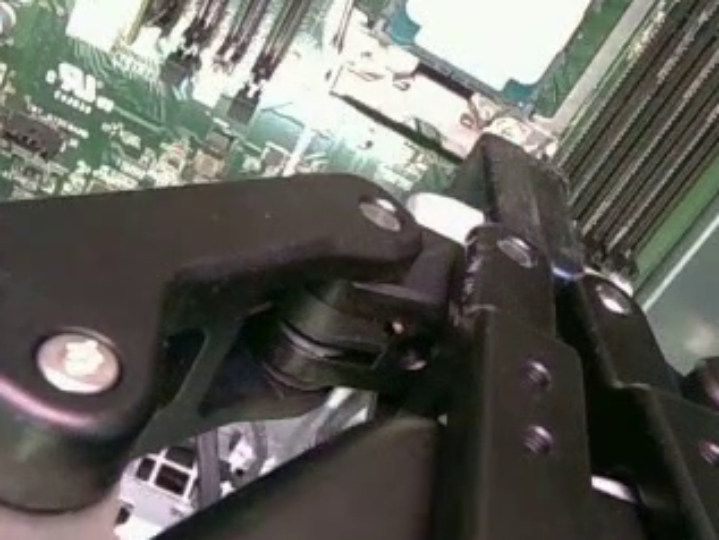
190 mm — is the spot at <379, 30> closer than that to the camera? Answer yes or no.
No

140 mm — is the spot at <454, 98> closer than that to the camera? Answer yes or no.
No

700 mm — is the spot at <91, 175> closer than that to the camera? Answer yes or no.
Yes

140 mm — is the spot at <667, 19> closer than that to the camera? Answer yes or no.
No

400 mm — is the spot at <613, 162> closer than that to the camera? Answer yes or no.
Yes

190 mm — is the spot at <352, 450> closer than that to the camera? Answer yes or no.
Yes

